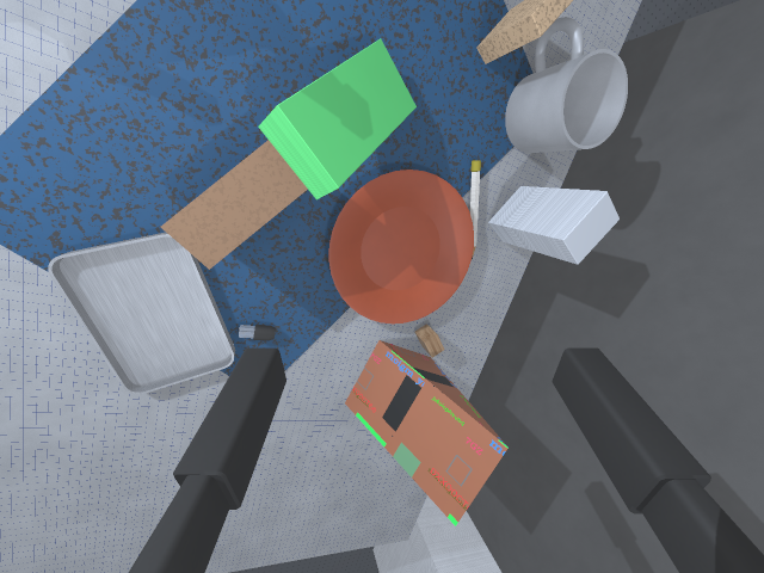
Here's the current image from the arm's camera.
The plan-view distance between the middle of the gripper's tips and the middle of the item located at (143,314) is 17.5 centimeters.
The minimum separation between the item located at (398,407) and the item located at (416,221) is 3.5 centimeters.
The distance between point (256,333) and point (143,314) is 10.3 centimeters.
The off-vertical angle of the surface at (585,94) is 0 degrees.
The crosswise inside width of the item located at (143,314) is 9.9 centimeters.
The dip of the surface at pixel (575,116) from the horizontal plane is 90 degrees.
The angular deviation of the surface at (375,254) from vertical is 90 degrees.
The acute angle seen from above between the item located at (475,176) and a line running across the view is 86 degrees.
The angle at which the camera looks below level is 62 degrees.
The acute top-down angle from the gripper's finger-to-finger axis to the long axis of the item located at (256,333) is 16 degrees.
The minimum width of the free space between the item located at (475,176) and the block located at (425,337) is 10.4 centimeters.
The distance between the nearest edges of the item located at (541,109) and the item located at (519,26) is 1.0 centimeters.
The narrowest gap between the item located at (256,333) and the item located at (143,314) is 1.0 centimeters.
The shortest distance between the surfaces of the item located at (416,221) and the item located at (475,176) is 1.0 centimeters.
